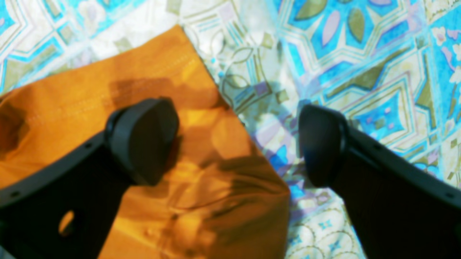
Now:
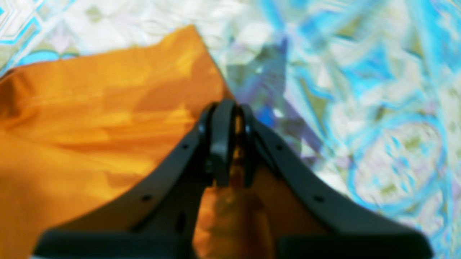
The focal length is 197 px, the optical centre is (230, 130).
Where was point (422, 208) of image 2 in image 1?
hidden
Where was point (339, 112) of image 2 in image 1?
hidden
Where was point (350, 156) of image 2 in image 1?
hidden
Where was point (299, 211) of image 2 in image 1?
on the gripper
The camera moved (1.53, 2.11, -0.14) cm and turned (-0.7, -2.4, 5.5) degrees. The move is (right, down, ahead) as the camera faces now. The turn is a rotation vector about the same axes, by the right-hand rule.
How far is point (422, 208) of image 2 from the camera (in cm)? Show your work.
Match in image 1: hidden, so can't triangulate
Estimated depth ≈ 19.2 cm
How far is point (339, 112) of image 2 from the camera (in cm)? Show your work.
Match in image 1: hidden, so can't triangulate
Estimated depth ≈ 14.2 cm
